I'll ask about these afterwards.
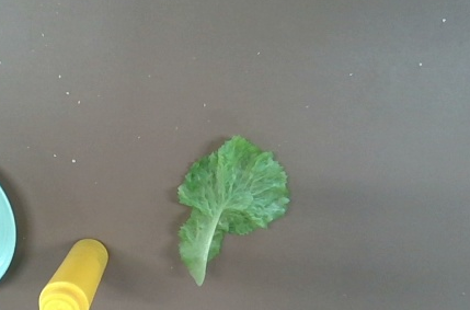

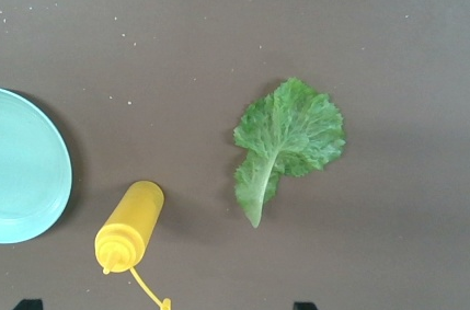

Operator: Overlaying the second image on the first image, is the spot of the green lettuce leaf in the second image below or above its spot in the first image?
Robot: Above
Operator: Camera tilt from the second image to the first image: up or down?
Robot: Up
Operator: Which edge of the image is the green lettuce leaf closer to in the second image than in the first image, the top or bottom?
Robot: Top
